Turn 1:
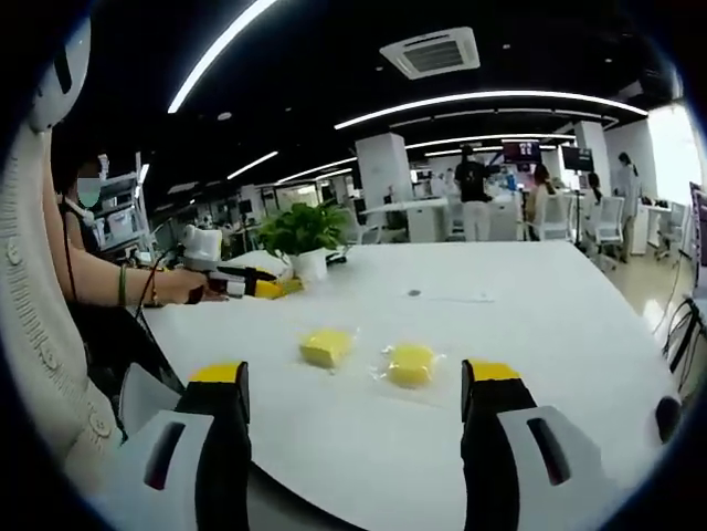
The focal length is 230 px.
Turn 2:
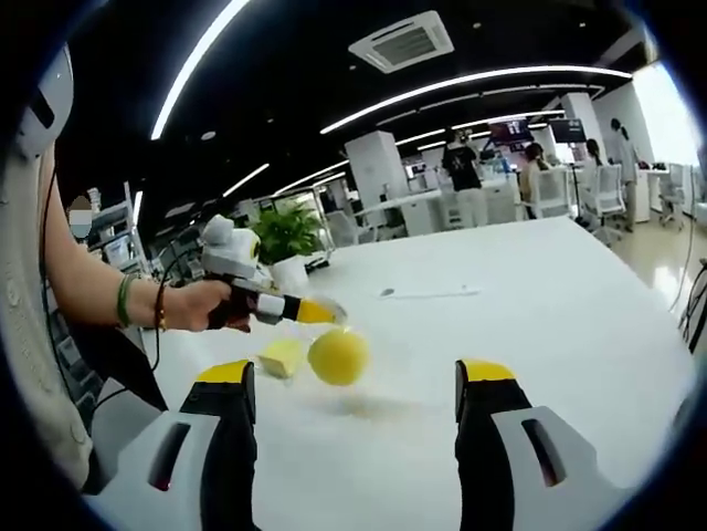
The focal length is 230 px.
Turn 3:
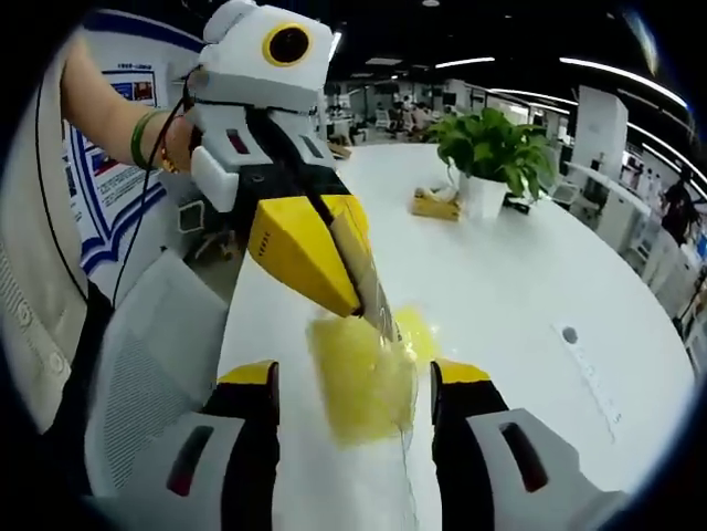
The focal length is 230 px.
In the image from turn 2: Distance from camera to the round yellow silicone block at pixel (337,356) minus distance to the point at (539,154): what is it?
About -1.394 m
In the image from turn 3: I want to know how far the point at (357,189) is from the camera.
About 0.822 m
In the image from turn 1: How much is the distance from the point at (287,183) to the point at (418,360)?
About 6.131 m
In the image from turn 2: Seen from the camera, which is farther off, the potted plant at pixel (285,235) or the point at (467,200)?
The point at (467,200)
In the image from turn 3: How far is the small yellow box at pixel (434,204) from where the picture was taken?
About 0.591 m
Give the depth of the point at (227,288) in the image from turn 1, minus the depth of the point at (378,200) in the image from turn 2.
-5.392 m
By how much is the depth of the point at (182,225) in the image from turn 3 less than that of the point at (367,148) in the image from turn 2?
3.913 m
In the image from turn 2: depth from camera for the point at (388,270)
About 0.809 m
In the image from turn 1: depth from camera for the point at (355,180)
About 5.862 m
